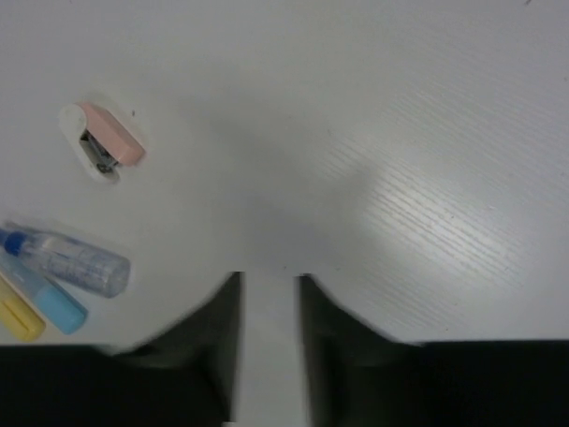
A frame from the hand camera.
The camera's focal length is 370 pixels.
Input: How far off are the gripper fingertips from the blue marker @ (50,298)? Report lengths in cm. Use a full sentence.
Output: The separation between the fingertips and the blue marker @ (50,298) measures 26.6 centimetres.
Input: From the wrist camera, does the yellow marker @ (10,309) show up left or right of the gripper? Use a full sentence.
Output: In the photo, the yellow marker @ (10,309) is found to the left of the gripper.
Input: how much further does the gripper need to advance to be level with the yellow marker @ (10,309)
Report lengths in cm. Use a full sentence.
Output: The gripper's remaining advance to be level with the yellow marker @ (10,309) is 8.4 centimetres.
